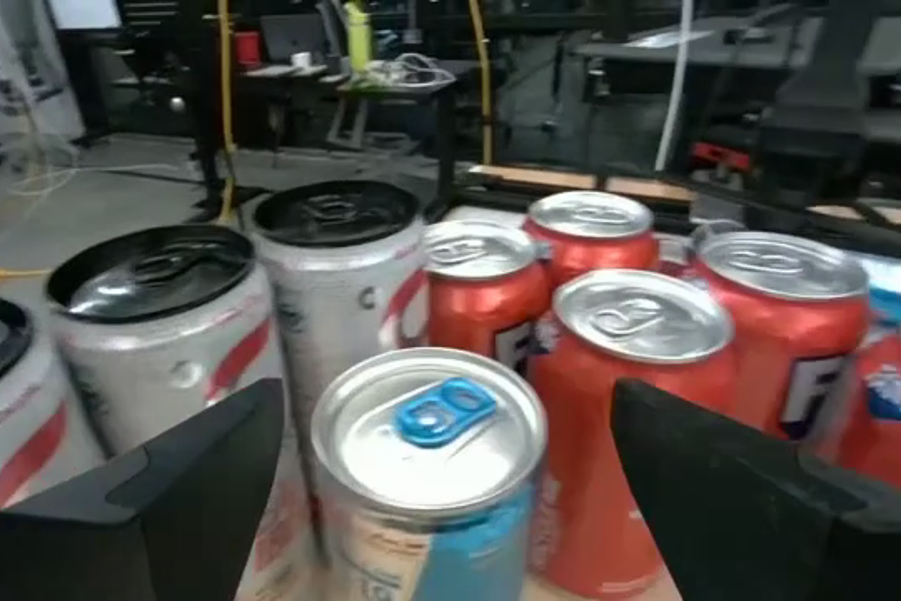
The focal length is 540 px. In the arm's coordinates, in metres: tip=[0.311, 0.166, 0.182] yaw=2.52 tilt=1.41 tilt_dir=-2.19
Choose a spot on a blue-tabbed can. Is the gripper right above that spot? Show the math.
Blue-tabbed can: pixel (427, 459)
Where the gripper would land: (442, 476)
Gap right in the image ~ -0.003 m
Gap up in the image ~ 0.005 m
Image right, in the arm's axes = (cos(yaw), sin(yaw)) = (cos(2.52), sin(2.52)) = (-0.813, 0.582)
Image up, in the arm's axes = (-sin(yaw), cos(yaw)) = (-0.582, -0.813)
Move = gap right * image right + gap up * image up = -0.003 * (-0.813, 0.582) + 0.005 * (-0.582, -0.813) = (0.000, -0.006) m
New position = tip + move = (0.311, 0.166) + (0.000, -0.006) = (0.311, 0.160) m
Length of the move = sqrt(0.000**2 + (-0.006)**2) = 0.006 m
Lined up (within 0.02 m)? 0.006 < 0.02, so yes
